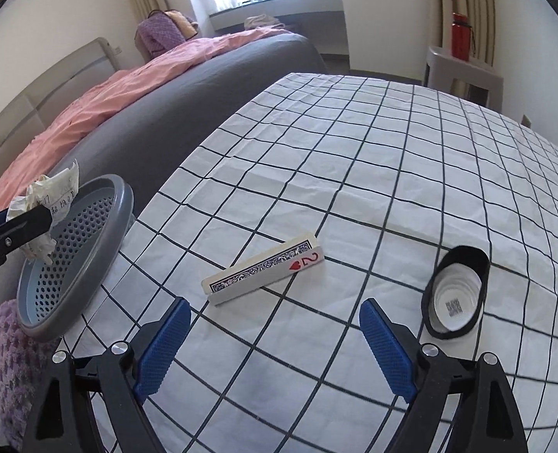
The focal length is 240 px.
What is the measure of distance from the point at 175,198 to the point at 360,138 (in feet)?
0.70

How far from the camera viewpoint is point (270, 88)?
35.5cm

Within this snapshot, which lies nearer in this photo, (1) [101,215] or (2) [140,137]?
(1) [101,215]

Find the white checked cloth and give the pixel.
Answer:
[391,151]

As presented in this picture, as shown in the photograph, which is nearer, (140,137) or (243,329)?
(243,329)

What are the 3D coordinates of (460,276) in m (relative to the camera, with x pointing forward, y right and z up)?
(0.130, 0.129, -0.034)

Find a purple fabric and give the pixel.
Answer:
(16, 360)

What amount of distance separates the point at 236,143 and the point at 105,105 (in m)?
0.50

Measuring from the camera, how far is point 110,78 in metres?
1.38

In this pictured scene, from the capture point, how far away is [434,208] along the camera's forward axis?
17.1 centimetres

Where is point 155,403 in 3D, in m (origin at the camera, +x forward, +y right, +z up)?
(0.114, -0.086, -0.122)

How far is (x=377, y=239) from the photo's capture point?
167 millimetres

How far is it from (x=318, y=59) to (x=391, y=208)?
104.4cm

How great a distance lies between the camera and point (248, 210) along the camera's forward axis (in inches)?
8.22

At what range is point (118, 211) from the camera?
8.59 inches

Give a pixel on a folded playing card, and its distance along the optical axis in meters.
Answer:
(263,273), 0.157 meters

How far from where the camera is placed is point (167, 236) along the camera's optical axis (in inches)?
8.10

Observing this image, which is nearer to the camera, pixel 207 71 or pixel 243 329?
pixel 243 329

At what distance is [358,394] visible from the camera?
106 mm

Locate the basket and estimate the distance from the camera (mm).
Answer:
[73, 256], 324 mm

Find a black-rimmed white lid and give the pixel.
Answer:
(455, 298)

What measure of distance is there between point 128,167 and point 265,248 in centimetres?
41.7

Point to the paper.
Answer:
[62, 192]
